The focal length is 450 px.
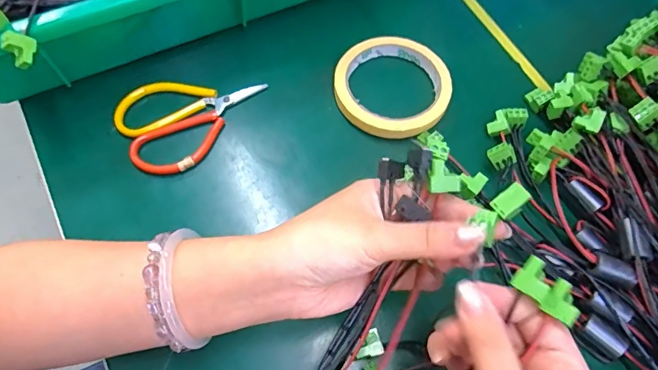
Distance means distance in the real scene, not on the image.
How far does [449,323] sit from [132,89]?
295mm

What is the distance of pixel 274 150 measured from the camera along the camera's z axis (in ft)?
1.149

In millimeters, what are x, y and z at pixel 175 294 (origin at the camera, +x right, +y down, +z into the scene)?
(-79, 56, 231)

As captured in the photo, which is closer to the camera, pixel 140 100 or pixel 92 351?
pixel 92 351

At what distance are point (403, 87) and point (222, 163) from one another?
170 mm

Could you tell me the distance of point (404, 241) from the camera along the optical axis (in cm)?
21.8

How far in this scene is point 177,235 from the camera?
0.831ft

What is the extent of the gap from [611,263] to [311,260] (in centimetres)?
21.3

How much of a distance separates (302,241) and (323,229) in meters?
0.012

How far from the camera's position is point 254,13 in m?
0.387

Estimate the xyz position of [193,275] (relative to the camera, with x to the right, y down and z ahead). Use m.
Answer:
(-0.070, 0.046, 0.231)

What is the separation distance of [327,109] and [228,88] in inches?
3.26

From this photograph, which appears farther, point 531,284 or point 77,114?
point 77,114

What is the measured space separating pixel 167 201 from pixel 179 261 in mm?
103

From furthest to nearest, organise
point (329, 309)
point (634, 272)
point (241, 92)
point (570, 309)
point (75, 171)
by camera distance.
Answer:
point (241, 92) → point (75, 171) → point (634, 272) → point (329, 309) → point (570, 309)

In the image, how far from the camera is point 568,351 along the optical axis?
20.8cm

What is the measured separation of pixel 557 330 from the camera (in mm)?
213

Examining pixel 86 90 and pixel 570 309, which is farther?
pixel 86 90

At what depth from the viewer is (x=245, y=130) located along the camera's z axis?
357 millimetres

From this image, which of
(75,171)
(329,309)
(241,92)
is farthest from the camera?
(241,92)

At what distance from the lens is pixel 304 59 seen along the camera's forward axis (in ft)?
1.285

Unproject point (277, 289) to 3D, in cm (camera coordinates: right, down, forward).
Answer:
(-2.6, 5.3, 22.8)

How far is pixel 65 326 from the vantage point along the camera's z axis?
0.241 meters
